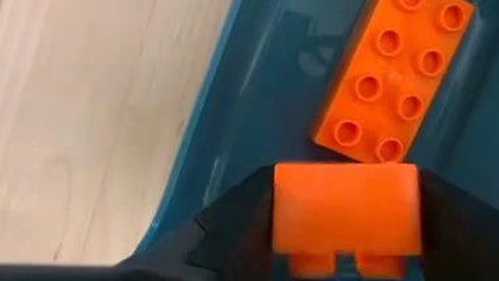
1. Would panning the wrist camera slightly right bring the orange block near (348, 216) nearer the image centre?
yes
2. Would pulling the orange block near (348, 216) to the left bring it closer to the centre of the photo?
yes
